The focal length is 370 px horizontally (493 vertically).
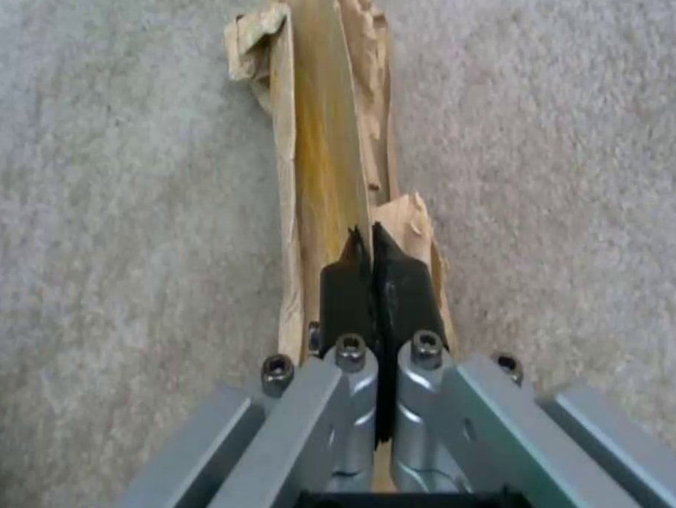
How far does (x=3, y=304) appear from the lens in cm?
16.5

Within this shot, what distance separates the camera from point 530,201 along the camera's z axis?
16.6cm

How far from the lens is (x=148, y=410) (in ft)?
0.52

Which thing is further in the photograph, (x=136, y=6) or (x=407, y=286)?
(x=136, y=6)

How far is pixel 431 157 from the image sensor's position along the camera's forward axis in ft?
0.56

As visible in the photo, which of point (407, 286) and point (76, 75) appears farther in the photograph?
point (76, 75)

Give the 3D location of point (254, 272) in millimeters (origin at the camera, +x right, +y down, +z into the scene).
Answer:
(-38, 6, 164)

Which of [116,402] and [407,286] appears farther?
[116,402]

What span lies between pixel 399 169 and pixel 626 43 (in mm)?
118

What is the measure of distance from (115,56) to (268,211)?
0.327ft

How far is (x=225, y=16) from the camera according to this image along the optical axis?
0.18 meters

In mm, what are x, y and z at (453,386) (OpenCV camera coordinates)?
(26, 22, 81)

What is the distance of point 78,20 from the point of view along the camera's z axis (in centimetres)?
18.1

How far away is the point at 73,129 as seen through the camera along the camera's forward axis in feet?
0.57

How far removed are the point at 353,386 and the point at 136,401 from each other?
4.73 inches

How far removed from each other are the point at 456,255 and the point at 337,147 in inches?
2.61

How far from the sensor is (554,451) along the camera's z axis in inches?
2.45

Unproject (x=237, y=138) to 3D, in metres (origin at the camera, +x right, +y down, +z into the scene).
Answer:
(-0.048, -0.041, 0.172)

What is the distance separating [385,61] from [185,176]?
0.10m

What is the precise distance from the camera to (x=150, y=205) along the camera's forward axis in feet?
0.56

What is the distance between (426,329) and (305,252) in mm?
69
